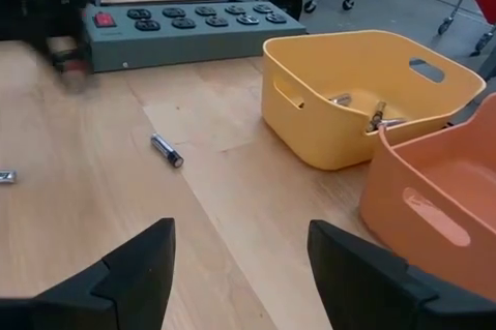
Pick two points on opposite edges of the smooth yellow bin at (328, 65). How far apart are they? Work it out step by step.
Real span ≈ 21.2 cm
Edges: (262, 107), (482, 89)
Span in pixels = √((482 - 262)² + (107 - 89)²) = 221 px
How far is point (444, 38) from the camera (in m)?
3.076
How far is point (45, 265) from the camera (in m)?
0.220
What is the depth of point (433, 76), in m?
0.380
